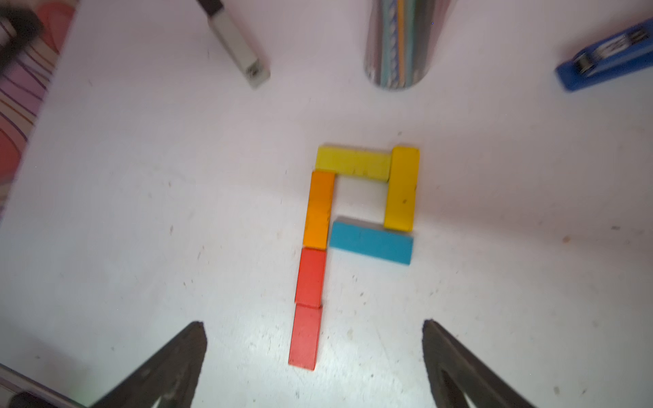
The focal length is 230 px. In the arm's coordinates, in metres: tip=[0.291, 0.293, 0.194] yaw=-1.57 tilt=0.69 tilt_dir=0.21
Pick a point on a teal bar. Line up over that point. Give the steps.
Teal bar: at (370, 244)
Spot straight below the gripper: (346, 284)
Offset right in the image: about 0.029 m
Offset up in the image: about 0.043 m
Image right, in the arm's axes = (cos(yaw), sin(yaw)) = (cos(-1.57), sin(-1.57)) = (0.001, -1.000)
Image up, in the arm's axes = (-sin(yaw), cos(yaw)) = (1.000, 0.001)
Move = offset right * image right + offset up * image up = 0.029 * (0.001, -1.000) + 0.043 * (1.000, 0.001) = (0.043, -0.029) m
Goal = tip + move = (0.291, 0.293) + (0.043, -0.029) = (0.334, 0.264) m
Length of the move = sqrt(0.043^2 + (-0.029)^2) = 0.052 m
Lined up before the move (within 0.02 m)? 0.052 >= 0.02, so no
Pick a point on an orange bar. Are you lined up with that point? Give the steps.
Orange bar: at (319, 210)
Spot straight below the gripper: (346, 284)
Offset right in the image: about -0.030 m
Offset up in the image: about 0.081 m
Image right, in the arm's axes = (cos(yaw), sin(yaw)) = (cos(-1.57), sin(-1.57)) = (0.001, -1.000)
Image up, in the arm's axes = (-sin(yaw), cos(yaw)) = (1.000, 0.001)
Move = offset right * image right + offset up * image up = -0.030 * (0.001, -1.000) + 0.081 * (1.000, 0.001) = (0.081, 0.030) m
Goal = tip + move = (0.291, 0.293) + (0.081, 0.030) = (0.372, 0.323) m
Length of the move = sqrt(0.081^2 + 0.030^2) = 0.086 m
Lined up (within 0.02 m)? 0.086 >= 0.02, so no
